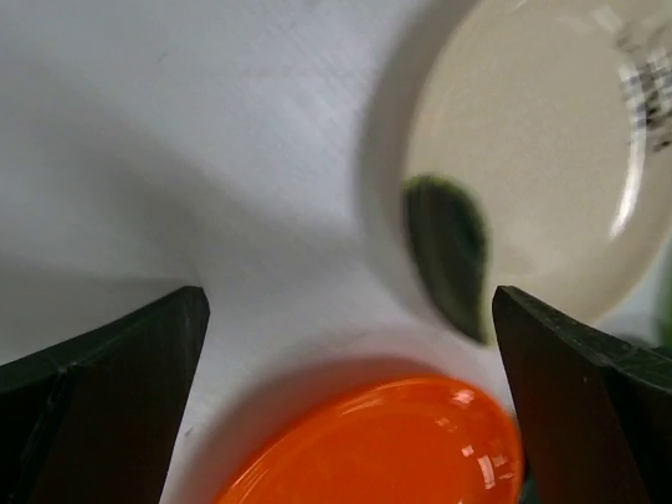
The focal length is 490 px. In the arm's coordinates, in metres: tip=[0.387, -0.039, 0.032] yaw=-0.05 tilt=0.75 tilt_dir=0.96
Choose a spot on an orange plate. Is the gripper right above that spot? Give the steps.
Orange plate: at (408, 456)
Where the gripper would land: (320, 274)
Error right in the picture ≈ 0.036 m
Error up in the picture ≈ -0.087 m
Picture right, in the arm's axes = (cos(yaw), sin(yaw)) = (cos(-0.05), sin(-0.05)) = (0.999, -0.050)
Picture up, in the arm's axes = (-sin(yaw), cos(yaw)) = (0.050, 0.999)
Move = error right · picture right + error up · picture up = 0.036 · (0.999, -0.050) + (-0.087) · (0.050, 0.999) = (0.032, -0.089) m
New position = tip + move = (0.387, -0.039) + (0.032, -0.089) = (0.419, -0.128) m
Length of the move = √(0.032² + (-0.089)²) = 0.095 m
Lined up (within 0.02 m)? 0.095 ≥ 0.02, so no
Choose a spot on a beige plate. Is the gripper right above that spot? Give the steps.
Beige plate: at (532, 118)
Where the gripper would land: (320, 274)
Error right in the picture ≈ 0.090 m
Error up in the picture ≈ 0.052 m
Picture right, in the arm's axes = (cos(yaw), sin(yaw)) = (cos(-0.05), sin(-0.05)) = (0.999, -0.050)
Picture up, in the arm's axes = (-sin(yaw), cos(yaw)) = (0.050, 0.999)
Move = error right · picture right + error up · picture up = 0.090 · (0.999, -0.050) + 0.052 · (0.050, 0.999) = (0.093, 0.047) m
New position = tip + move = (0.387, -0.039) + (0.093, 0.047) = (0.480, 0.008) m
Length of the move = √(0.093² + 0.047²) = 0.104 m
Lined up (within 0.02 m)? 0.104 ≥ 0.02, so no
